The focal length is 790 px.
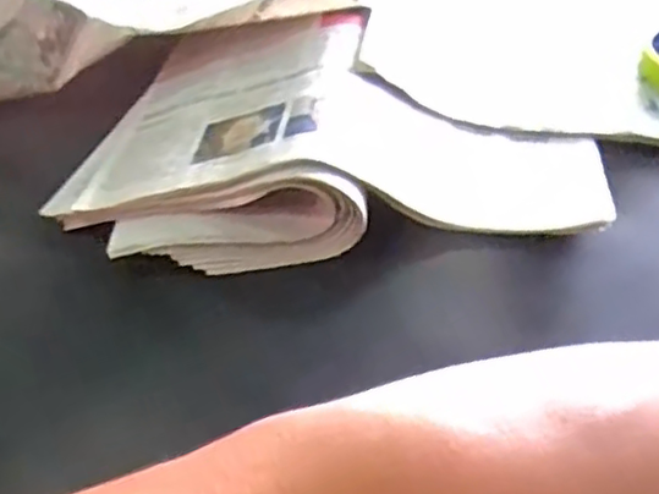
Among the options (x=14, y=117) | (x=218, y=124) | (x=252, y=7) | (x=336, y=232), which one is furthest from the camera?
(x=14, y=117)

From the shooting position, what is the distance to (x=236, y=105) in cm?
49.3

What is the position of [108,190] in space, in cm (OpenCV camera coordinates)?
(-13.2, -3.4, 46.9)

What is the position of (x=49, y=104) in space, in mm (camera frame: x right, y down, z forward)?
(-212, -108, 596)

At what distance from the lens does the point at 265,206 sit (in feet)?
1.385

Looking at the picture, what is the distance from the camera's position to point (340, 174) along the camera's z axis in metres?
0.413

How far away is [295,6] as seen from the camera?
53.7 cm

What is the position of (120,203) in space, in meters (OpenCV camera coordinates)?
(-0.121, -0.025, 0.455)

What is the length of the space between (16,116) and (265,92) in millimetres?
232

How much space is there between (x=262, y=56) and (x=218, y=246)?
0.522 ft

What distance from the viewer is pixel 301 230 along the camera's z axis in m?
0.424

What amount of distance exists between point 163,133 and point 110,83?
107 millimetres

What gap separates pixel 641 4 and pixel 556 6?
11.1 centimetres

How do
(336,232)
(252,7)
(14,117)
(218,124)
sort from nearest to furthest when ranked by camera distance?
(336,232) → (218,124) → (252,7) → (14,117)

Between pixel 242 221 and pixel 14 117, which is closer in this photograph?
pixel 242 221

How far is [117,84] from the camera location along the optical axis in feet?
1.890

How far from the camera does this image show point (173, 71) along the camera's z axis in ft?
1.820

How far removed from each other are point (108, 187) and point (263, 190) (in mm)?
112

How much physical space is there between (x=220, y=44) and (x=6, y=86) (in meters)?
0.176

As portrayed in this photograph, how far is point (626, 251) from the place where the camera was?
1.387 ft

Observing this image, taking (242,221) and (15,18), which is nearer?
(242,221)

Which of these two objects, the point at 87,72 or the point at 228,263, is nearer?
the point at 228,263

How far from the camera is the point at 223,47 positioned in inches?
21.24
